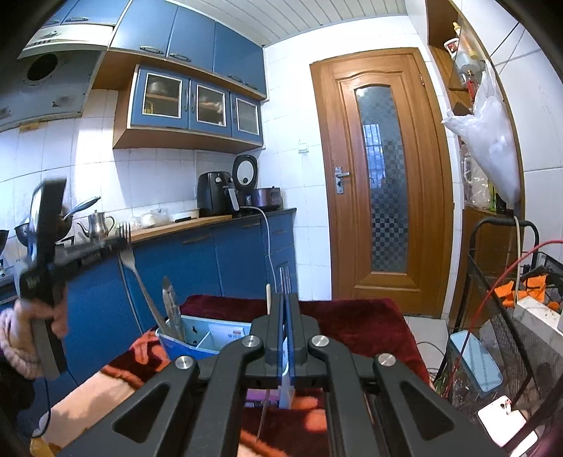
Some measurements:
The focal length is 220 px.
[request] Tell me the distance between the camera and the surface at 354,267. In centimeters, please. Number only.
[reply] 146
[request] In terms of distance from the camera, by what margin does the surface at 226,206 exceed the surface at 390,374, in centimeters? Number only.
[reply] 123
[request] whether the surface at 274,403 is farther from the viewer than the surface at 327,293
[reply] no
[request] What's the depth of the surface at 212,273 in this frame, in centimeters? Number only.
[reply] 100
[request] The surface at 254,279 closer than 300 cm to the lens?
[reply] yes
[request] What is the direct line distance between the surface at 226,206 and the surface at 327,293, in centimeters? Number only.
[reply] 99
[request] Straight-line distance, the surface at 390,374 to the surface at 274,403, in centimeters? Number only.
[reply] 25
